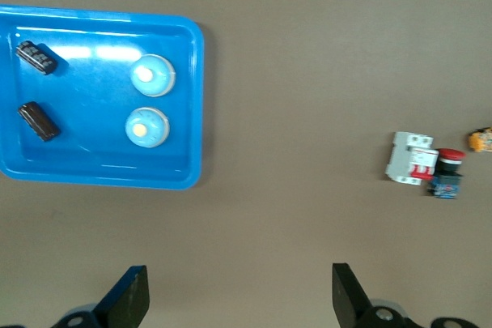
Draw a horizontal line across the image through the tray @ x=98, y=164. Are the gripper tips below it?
yes

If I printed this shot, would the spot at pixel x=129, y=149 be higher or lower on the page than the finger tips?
higher

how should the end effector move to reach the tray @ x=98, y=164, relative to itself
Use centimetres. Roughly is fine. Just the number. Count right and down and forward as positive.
[-26, 0, 36]

